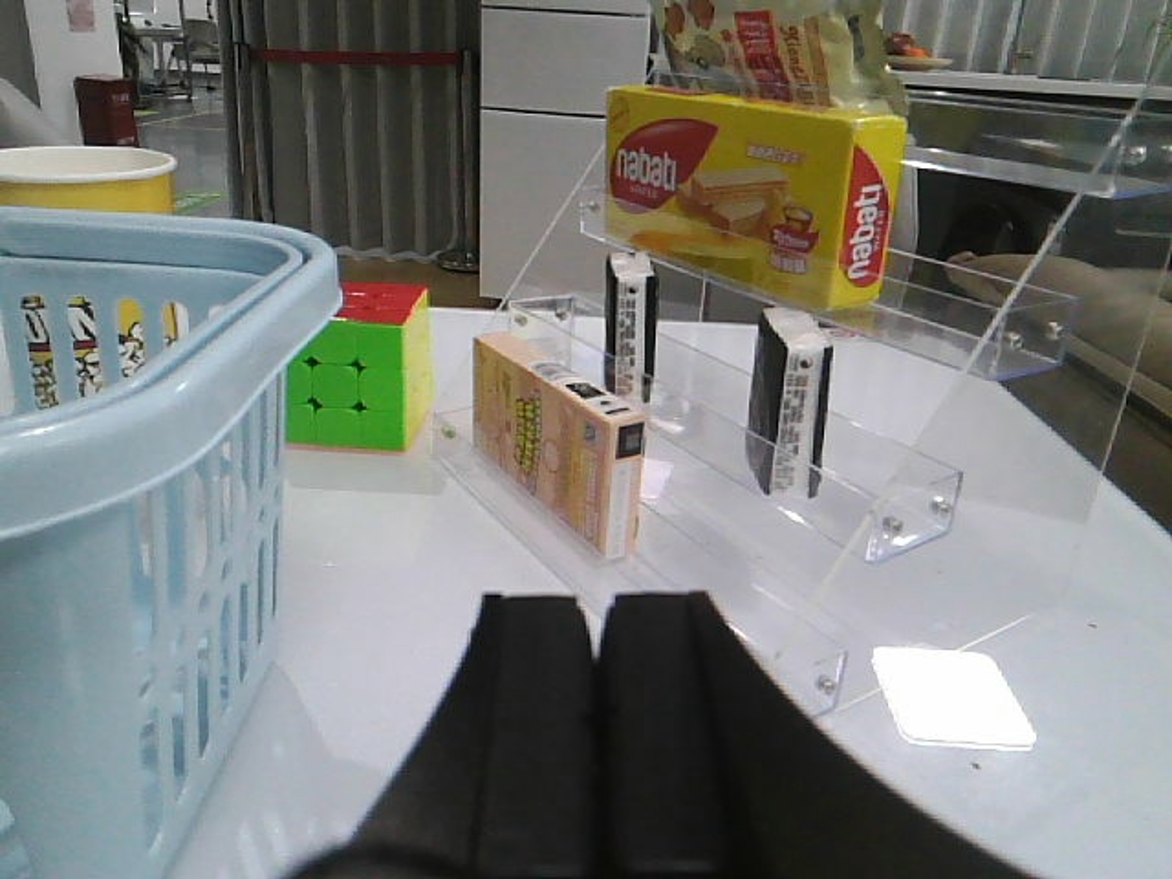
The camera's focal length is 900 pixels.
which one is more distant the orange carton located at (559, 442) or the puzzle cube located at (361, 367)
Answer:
The puzzle cube
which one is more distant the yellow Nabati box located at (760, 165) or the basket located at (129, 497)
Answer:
The yellow Nabati box
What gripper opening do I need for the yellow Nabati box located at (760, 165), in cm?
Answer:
~9.1 centimeters
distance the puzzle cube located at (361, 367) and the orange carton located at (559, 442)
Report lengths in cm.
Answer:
~15.7 centimeters
